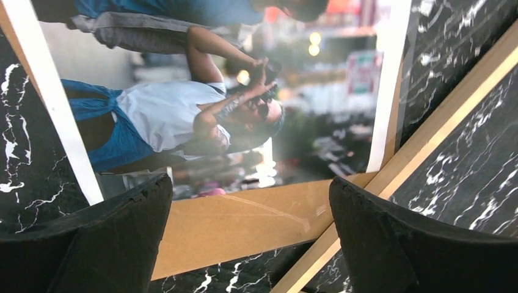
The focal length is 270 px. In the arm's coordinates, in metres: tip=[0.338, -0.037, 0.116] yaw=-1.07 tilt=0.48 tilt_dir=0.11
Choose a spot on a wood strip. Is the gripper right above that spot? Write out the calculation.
Wood strip: at (499, 61)
Going straight down, the gripper lands at: (229, 124)
Offset right in the image ≈ 0.251 m
Offset up in the image ≈ 0.052 m
Image right, in the arm's axes = (cos(yaw), sin(yaw)) = (cos(-1.07), sin(-1.07)) = (0.480, -0.877)
Image up, in the arm's axes = (-sin(yaw), cos(yaw)) = (0.877, 0.480)
Move = offset right · image right + offset up · image up = 0.251 · (0.480, -0.877) + 0.052 · (0.877, 0.480) = (0.166, -0.195) m
Target = tip + move = (0.338, -0.037) + (0.166, -0.195) = (0.504, -0.232) m
Distance to move = √(0.166² + (-0.195)²) = 0.256 m
Lined up (within 0.02 m)? 0.256 ≥ 0.02, so no
